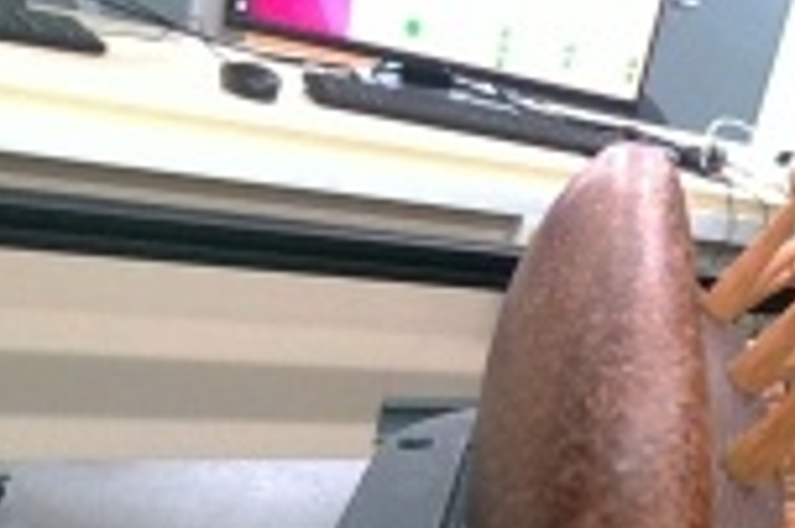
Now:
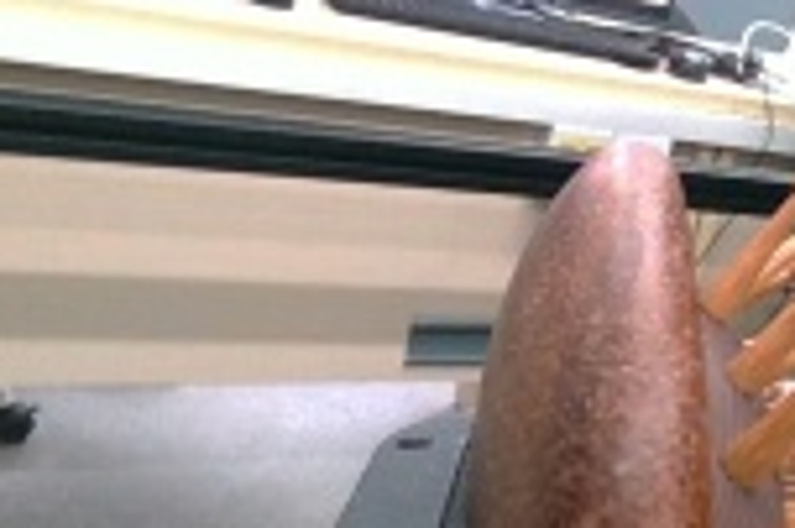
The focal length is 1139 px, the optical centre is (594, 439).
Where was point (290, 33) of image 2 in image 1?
[271, 127]
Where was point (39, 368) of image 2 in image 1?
[14, 440]
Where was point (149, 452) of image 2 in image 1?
[117, 522]
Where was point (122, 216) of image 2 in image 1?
[104, 298]
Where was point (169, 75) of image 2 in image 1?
[155, 167]
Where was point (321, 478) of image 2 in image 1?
out of view
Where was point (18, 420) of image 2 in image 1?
out of view
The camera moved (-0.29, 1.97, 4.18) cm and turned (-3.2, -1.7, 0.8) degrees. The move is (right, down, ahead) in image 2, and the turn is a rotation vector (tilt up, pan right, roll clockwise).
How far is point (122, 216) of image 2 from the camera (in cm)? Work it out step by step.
Same point in image 1: (104, 298)
Lens distortion: small
With the camera's turn undone = (104, 298) rotated by (3.2, 1.7, -0.8) degrees = (137, 242)
Shift in y = 242 - 216 = 26 px
Pixels from centre = 242 - 439 = -197 px
Depth = (focal length · move down - pixels from centre · move ahead) / shift = (1139 · 1.97 - (-197) · 4.18) / 26 = (2243.83 - (-823.46)) / 26 = 3067.29 / 26 = 118.0 cm
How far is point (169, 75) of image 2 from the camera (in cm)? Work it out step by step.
Same point in image 1: (155, 167)
Lens distortion: small
With the camera's turn undone = (155, 167) rotated by (3.2, 1.7, -0.8) degrees = (183, 108)
Shift in y = 108 - 75 = 33 px
Pixels from centre = 108 - 439 = -331 px
Depth = (focal length · move down - pixels from centre · move ahead) / shift = (1139 · 1.97 - (-331) · 4.18) / 33 = (2243.83 - (-1383.58)) / 33 = 3627.41 / 33 = 109.9 cm
